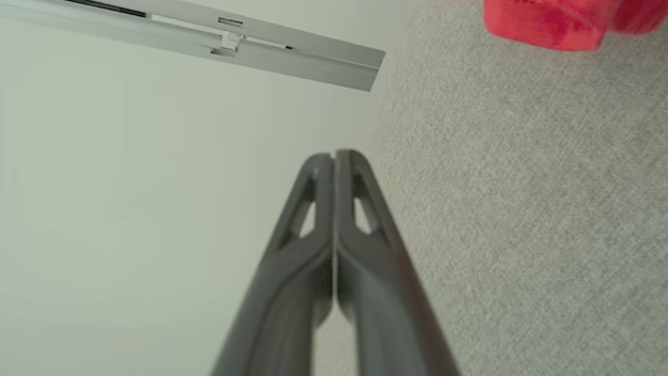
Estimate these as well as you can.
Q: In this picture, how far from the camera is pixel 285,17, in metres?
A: About 0.746 m from the camera.
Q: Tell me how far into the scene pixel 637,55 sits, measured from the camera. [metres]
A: It's about 0.176 m away.
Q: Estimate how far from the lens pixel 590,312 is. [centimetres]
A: The camera is 18.7 cm from pixel 590,312.
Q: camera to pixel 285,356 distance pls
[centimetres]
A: It's about 7.0 cm away.
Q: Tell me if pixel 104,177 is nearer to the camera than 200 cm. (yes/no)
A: Yes
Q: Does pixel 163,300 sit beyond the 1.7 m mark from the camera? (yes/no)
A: No
